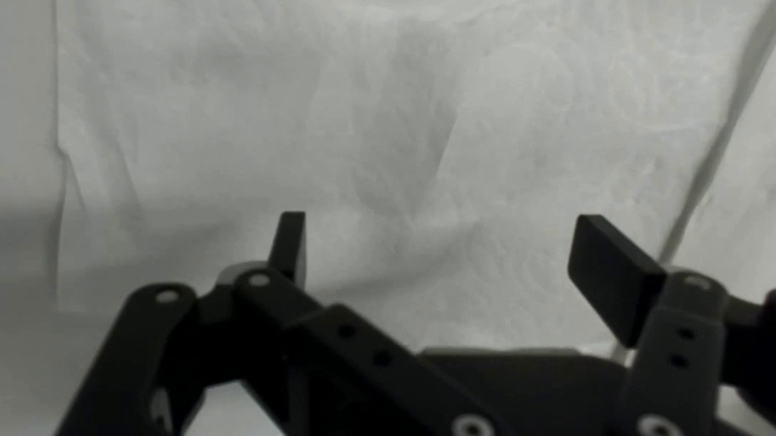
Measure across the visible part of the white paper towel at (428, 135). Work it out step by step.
Real size ≈ 22.9 cm
Edge pixels: (60, 135), (715, 135)
Size in pixels = 715 - 60 = 655 px
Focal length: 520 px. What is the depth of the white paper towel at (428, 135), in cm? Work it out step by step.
Distance from the camera = focal length * real size / size in pixels = 520 * 22.9 / 655 = 18.2 cm
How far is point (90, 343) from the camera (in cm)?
21.3
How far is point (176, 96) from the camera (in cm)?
17.0
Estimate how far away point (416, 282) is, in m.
0.210
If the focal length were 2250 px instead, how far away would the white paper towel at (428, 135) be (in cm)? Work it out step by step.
Distance from the camera = focal length * real size / size in pixels = 2250 * 22.9 / 655 = 78.7 cm
